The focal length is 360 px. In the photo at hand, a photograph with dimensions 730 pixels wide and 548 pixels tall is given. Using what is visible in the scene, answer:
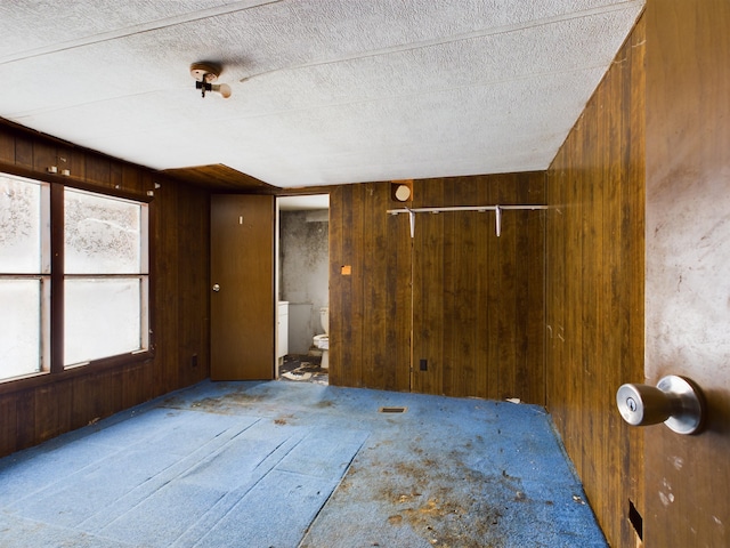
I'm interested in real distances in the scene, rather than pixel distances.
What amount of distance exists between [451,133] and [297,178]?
1769 mm

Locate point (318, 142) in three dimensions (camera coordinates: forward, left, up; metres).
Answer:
(2.58, 0.34, 0.96)

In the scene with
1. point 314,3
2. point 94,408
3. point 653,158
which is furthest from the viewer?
point 94,408

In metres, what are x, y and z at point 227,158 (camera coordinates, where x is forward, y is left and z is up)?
(2.95, 1.14, 0.96)

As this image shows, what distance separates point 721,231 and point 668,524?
0.44 metres

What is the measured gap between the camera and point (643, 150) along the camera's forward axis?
3.93ft

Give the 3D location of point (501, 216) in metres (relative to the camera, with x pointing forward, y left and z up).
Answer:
(3.34, -1.28, 0.54)

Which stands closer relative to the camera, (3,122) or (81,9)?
(81,9)

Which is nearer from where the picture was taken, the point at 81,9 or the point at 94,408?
the point at 81,9

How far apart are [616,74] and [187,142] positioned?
2581 millimetres

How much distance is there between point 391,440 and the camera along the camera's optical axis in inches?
102

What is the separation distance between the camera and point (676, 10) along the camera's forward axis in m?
0.52

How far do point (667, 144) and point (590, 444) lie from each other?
1.79 meters

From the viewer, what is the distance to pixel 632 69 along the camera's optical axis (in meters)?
1.34

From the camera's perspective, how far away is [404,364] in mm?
3639

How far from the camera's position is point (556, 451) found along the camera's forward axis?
2389 mm

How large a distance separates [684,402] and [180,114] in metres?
2.49

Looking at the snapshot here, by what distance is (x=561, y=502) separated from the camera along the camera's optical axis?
185cm

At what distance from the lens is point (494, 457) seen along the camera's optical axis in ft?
7.64

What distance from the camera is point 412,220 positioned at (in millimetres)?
3525

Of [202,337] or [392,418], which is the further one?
[202,337]

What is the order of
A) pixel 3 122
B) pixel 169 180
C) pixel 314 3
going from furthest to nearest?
pixel 169 180
pixel 3 122
pixel 314 3

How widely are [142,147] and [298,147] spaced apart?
3.88ft
